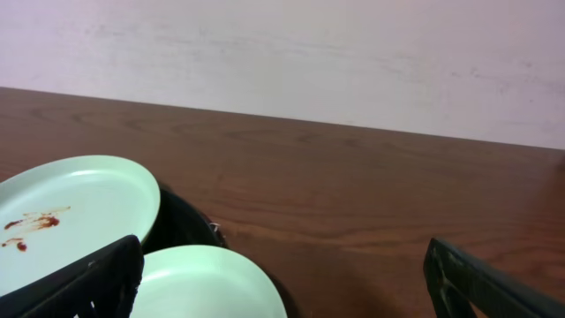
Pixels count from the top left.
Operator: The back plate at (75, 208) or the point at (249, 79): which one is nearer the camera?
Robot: back plate at (75, 208)
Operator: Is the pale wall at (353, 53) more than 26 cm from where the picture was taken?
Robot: yes
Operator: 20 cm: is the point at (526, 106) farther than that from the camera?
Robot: yes
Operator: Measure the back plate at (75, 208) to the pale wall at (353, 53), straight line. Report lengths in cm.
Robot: 49.3
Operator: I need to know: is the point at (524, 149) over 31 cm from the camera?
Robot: yes
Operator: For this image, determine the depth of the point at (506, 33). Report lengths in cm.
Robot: 49.7
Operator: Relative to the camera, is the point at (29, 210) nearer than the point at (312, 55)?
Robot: yes
